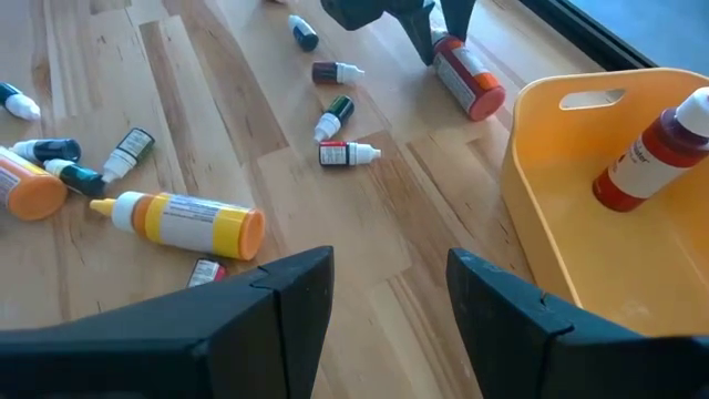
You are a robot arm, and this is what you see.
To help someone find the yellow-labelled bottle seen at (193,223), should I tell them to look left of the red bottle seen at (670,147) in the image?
yes
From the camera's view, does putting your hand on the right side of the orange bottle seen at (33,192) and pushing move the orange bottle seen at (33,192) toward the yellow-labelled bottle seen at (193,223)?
no
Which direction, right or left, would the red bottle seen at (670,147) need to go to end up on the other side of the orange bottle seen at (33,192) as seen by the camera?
left
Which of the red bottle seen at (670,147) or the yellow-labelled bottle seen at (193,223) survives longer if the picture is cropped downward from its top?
the yellow-labelled bottle
